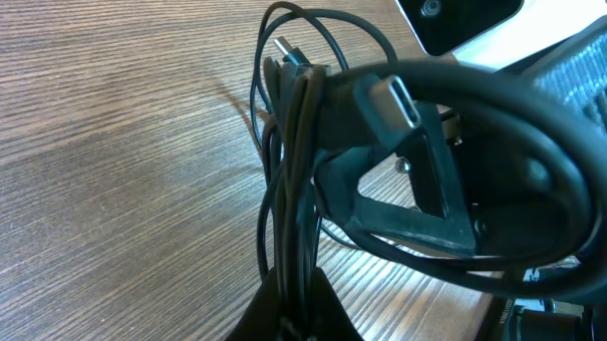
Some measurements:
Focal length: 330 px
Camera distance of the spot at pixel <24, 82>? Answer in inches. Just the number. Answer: 6.3
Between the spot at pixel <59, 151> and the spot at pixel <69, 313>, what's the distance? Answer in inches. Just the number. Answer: 3.2
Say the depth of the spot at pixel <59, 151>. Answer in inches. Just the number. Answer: 6.5
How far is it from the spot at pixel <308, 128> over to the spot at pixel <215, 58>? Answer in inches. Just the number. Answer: 7.0
